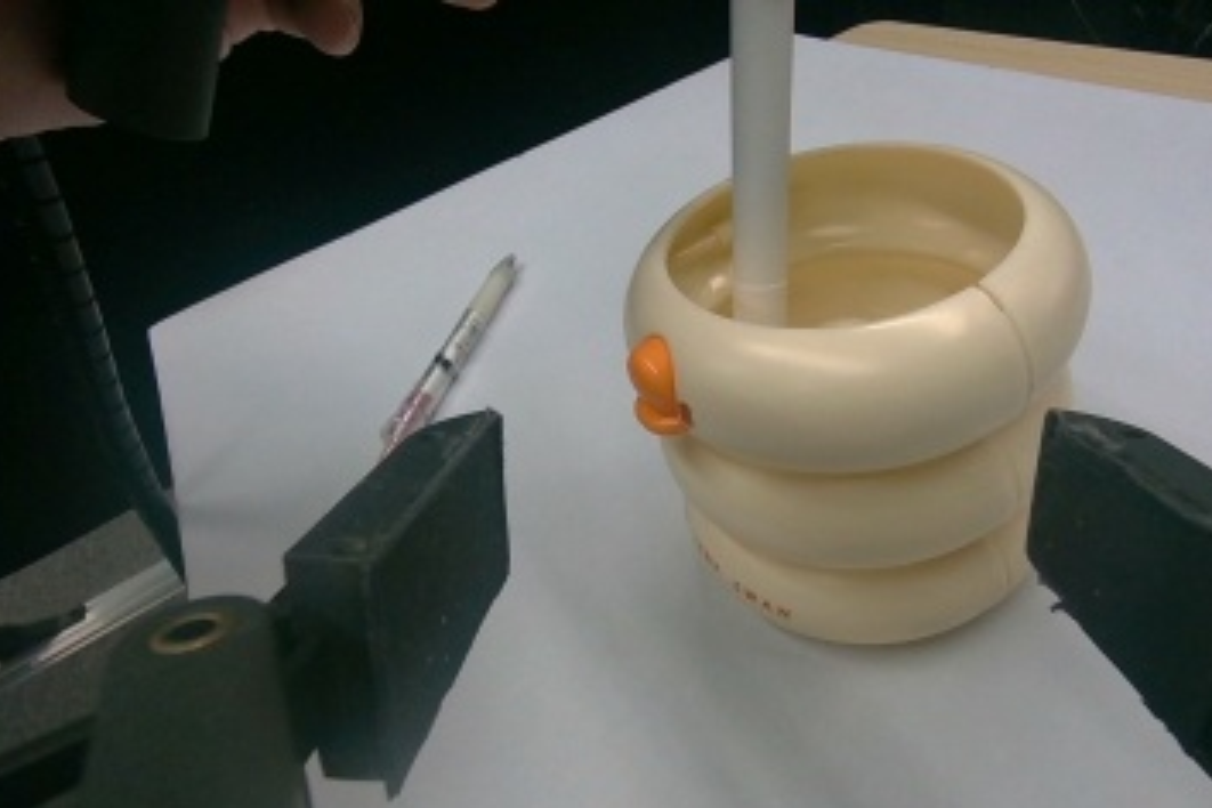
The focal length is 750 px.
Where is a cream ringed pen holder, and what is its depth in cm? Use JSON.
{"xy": [843, 422], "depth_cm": 13.5}
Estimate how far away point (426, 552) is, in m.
0.076
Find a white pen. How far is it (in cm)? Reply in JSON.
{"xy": [426, 402], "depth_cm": 30.8}
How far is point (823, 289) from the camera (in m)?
0.215
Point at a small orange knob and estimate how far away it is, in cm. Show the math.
Location: (662, 415)
Endpoints: (639, 343), (668, 431)
Span in pixels = √((668 - 639)² + (431 - 343)²) = 93 px
Actual span ≈ 1.9 cm
Distance = focal length × actual span / span in pixels = 750 × 1.9 / 93 = 15.3 cm
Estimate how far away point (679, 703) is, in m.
0.193
